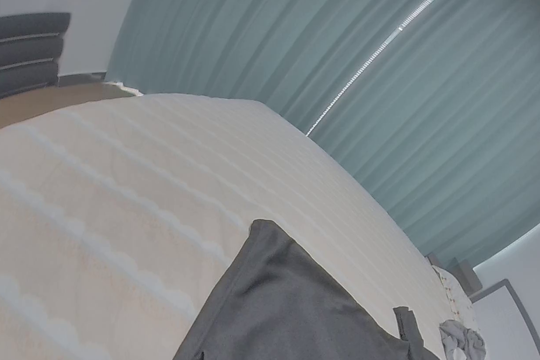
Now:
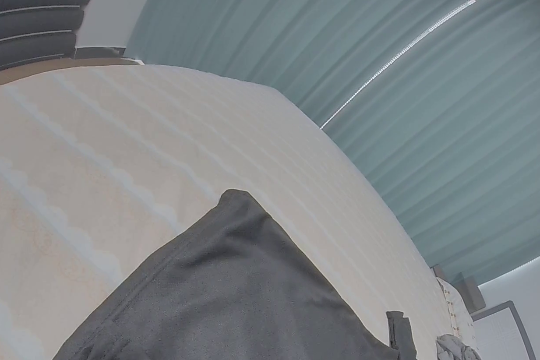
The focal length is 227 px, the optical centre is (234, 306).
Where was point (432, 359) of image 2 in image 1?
[437, 345]
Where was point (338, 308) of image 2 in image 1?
[355, 312]
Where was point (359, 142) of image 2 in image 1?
[345, 144]
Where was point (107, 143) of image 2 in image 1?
[146, 185]
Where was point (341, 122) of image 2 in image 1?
[326, 125]
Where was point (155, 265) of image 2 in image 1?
[219, 297]
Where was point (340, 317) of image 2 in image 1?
[358, 319]
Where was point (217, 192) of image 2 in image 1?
[246, 223]
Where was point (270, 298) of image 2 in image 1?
[305, 312]
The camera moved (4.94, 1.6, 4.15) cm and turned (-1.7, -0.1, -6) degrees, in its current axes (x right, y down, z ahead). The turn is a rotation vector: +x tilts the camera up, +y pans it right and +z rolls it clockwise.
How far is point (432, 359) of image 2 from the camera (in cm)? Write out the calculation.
Match in image 1: (437, 345)
Lens distortion: too large to triangulate
Depth by eye ~ 51.9 cm
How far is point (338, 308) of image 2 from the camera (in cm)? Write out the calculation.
Match in image 1: (355, 312)
Lens distortion: too large to triangulate
Depth by eye ~ 28.5 cm
